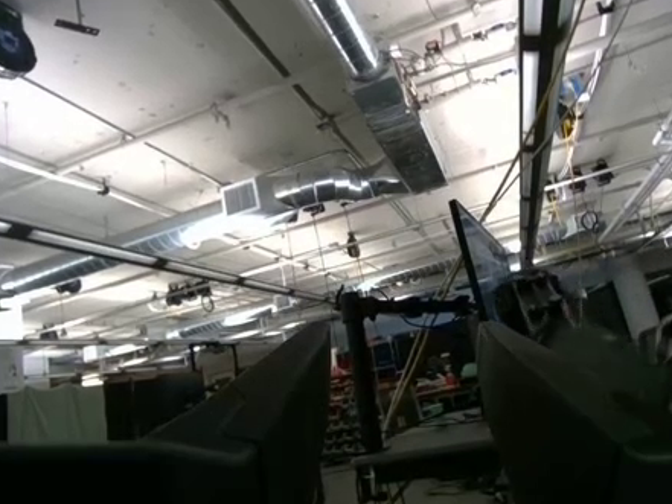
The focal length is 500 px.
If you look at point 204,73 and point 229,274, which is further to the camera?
point 229,274

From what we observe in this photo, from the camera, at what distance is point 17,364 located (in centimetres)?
491.9

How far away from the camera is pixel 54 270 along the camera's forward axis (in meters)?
4.25

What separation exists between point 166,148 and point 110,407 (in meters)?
2.68

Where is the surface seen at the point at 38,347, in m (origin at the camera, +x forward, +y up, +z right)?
(5.147, -0.982, -3.034)

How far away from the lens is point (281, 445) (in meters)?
0.06

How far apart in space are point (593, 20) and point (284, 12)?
1878 mm

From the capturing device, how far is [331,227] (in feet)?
17.02

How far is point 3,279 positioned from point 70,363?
4.160 ft

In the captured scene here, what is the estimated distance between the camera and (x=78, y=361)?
207.20 inches

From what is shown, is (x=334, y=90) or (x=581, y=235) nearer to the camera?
(x=334, y=90)

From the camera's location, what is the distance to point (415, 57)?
2.95m

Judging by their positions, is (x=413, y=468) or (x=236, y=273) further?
(x=236, y=273)

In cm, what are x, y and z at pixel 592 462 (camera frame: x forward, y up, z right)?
(6.0, -2.7, 3.2)

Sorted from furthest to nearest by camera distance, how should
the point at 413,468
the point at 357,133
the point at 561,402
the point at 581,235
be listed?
the point at 581,235
the point at 357,133
the point at 413,468
the point at 561,402

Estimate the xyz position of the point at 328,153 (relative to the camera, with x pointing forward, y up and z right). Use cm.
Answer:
(386.6, 77.2, -5.6)

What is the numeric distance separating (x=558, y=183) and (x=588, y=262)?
865mm

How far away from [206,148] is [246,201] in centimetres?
46.8

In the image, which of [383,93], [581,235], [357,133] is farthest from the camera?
[581,235]

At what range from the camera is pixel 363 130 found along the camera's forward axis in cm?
366.3

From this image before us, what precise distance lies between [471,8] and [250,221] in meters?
2.10

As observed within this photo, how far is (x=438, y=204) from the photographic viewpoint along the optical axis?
16.244ft

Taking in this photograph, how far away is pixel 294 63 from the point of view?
114.95 inches
